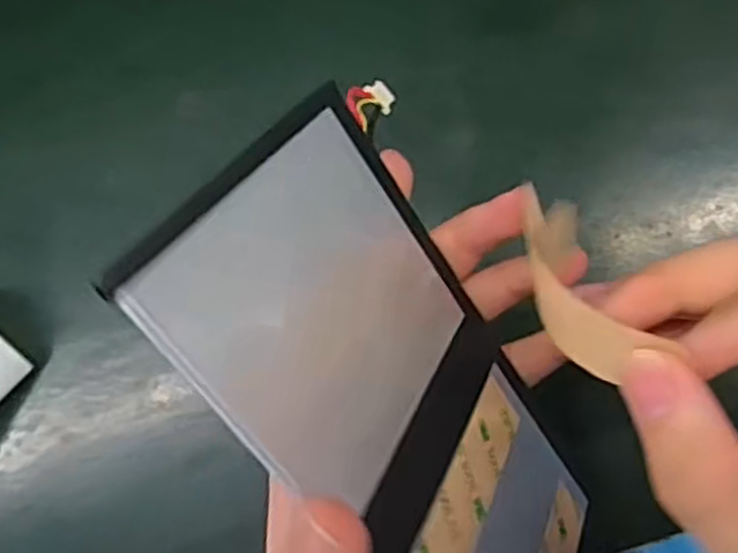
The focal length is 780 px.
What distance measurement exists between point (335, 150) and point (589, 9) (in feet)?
0.61

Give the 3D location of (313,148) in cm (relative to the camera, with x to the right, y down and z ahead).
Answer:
(-1.1, -3.2, 20.6)

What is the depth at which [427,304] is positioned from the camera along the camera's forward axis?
0.23 m

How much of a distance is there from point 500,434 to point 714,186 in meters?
0.15

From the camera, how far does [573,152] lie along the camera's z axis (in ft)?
1.07

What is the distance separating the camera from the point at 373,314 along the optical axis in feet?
0.70

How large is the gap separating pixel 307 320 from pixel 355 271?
0.87 inches

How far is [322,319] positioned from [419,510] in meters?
0.06

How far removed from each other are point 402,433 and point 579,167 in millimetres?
167

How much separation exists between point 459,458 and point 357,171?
85mm

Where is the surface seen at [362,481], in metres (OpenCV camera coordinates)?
(0.001, 0.048, 0.191)

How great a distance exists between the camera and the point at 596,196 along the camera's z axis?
1.038 feet

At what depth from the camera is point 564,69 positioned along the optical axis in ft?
1.10

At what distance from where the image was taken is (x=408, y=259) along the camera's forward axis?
0.23 m

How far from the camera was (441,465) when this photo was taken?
21.4 cm

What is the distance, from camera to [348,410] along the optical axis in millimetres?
196

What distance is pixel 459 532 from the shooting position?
0.21m

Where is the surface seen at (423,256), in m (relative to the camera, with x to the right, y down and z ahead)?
(0.018, -0.006, 0.231)
